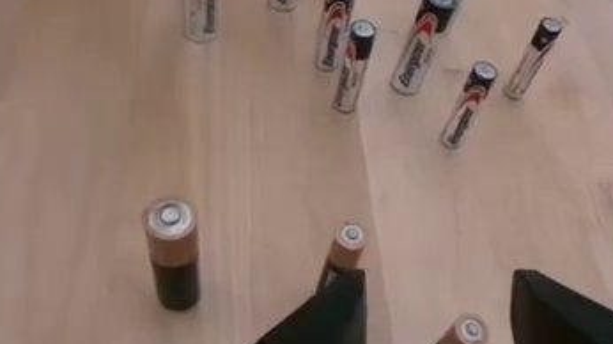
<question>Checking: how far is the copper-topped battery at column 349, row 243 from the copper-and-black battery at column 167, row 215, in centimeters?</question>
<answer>Somewhere around 5.0 centimeters.</answer>
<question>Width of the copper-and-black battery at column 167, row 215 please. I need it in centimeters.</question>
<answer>About 1.3 centimeters, judging by the image.</answer>
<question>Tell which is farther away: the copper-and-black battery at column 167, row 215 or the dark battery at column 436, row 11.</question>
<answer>The dark battery is further away.</answer>
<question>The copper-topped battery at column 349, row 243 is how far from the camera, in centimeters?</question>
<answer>Maybe 16.7 centimeters.</answer>
